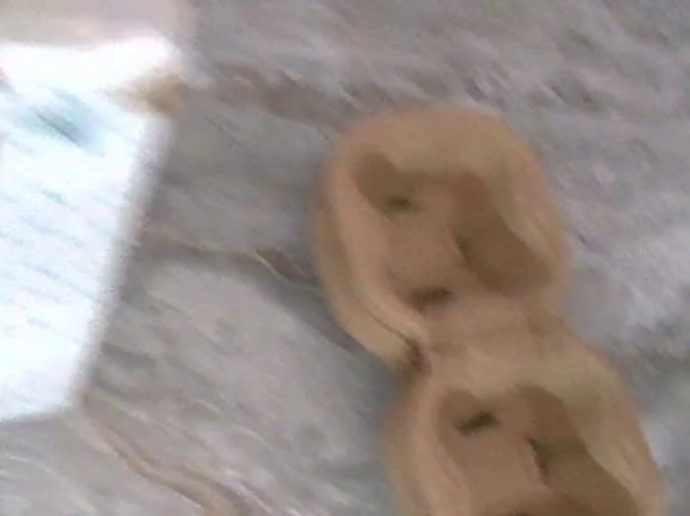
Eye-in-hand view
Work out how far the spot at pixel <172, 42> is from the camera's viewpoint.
about 157 mm
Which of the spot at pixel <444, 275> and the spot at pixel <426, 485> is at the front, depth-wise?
the spot at pixel <426, 485>
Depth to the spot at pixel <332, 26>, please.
about 508 mm
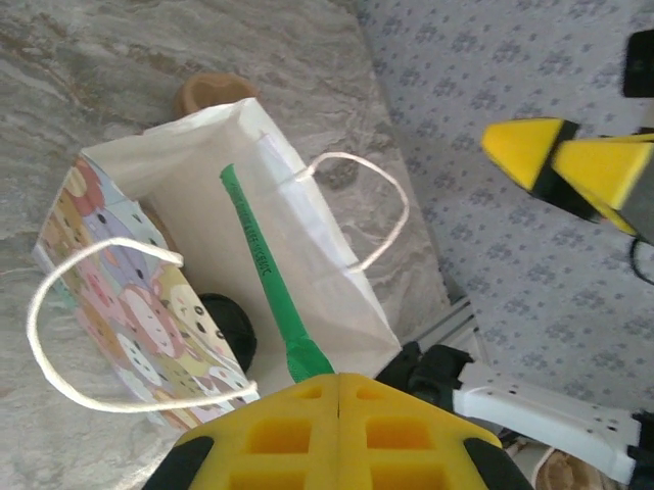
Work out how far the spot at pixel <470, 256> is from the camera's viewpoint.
about 850 mm
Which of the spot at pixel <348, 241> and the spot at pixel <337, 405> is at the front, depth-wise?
the spot at pixel <337, 405>
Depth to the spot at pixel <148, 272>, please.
about 217 mm
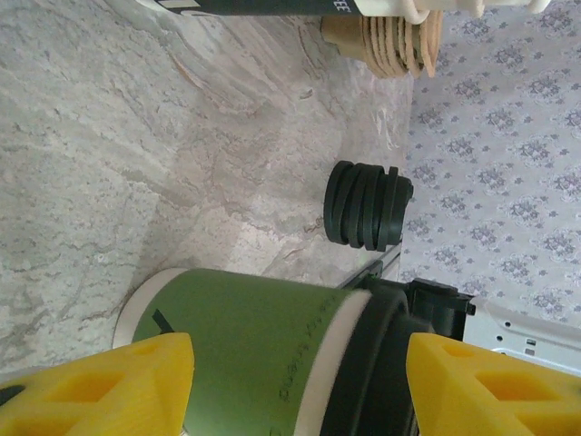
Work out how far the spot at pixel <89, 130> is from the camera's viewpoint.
about 134 mm
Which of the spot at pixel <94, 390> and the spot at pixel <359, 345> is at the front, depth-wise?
the spot at pixel <94, 390>
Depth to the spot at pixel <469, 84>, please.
about 708 mm
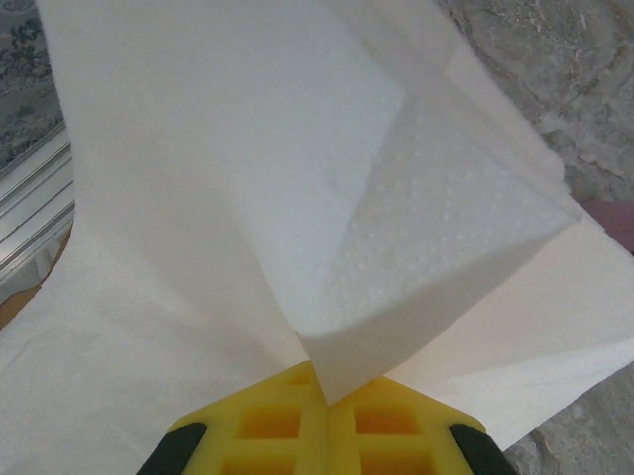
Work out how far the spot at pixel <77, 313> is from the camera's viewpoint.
about 161 mm
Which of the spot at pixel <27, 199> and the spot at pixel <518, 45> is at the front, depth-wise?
the spot at pixel <27, 199>
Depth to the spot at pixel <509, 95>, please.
about 281 mm
